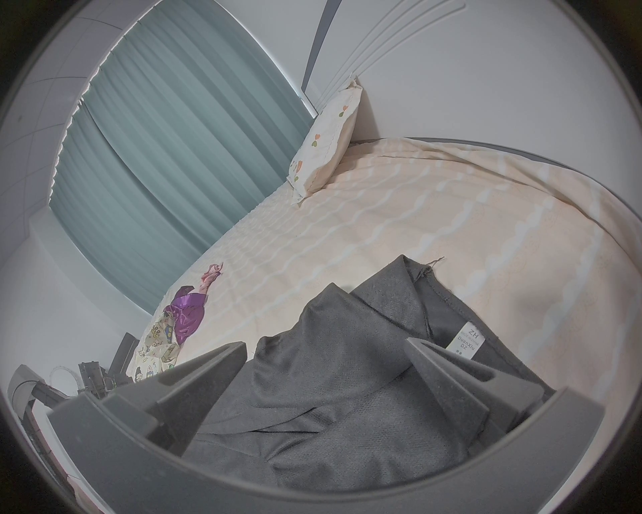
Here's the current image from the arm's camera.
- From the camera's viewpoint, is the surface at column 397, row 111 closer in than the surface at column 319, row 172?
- yes
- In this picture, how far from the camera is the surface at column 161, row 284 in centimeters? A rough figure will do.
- 161 cm
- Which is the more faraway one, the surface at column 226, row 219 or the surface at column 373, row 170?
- the surface at column 226, row 219
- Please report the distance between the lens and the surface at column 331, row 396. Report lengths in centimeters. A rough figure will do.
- 13 cm
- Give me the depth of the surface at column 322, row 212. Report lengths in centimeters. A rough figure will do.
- 42 cm
